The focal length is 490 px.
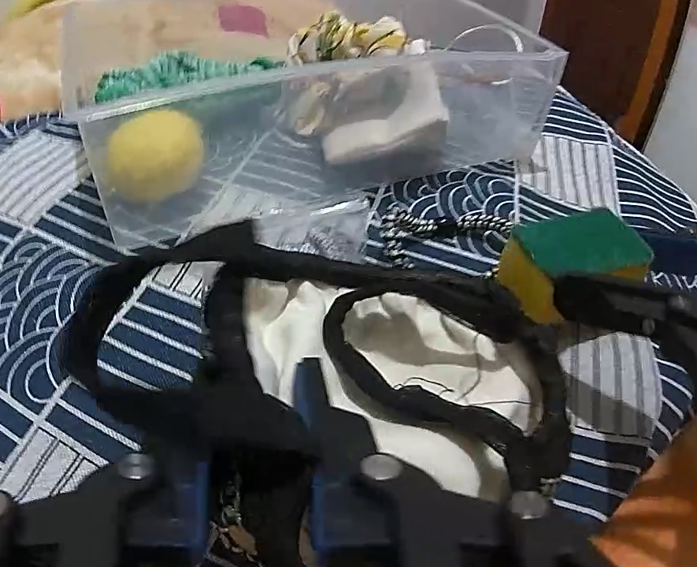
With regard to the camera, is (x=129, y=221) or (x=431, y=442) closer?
(x=431, y=442)

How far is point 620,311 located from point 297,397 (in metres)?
0.108

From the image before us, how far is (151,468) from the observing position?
7.7 centimetres

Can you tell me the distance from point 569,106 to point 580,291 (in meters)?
0.241

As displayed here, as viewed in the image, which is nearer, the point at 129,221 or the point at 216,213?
the point at 129,221

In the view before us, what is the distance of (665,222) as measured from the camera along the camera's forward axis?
0.264 m

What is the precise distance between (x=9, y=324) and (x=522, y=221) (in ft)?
0.812

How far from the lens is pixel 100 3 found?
0.229 meters

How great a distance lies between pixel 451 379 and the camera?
13.9 cm

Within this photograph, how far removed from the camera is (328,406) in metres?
0.104

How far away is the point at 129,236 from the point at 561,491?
0.199m

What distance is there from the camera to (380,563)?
2.82 inches

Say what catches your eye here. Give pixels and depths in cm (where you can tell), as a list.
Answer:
- yellow ball (155,151): 16.7 cm
- floral scrunchie (347,40): 24.7 cm
- black-and-white cloth bag (384,344): 14.3 cm
- clear plastic bin (535,114)

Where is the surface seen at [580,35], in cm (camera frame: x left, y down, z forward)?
(-114.0, -110.8, 187.3)

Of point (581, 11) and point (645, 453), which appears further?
point (581, 11)

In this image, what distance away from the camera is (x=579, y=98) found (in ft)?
6.568

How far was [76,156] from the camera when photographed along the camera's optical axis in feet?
0.793

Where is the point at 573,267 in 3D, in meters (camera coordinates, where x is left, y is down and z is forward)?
(-0.086, -0.005, 0.170)
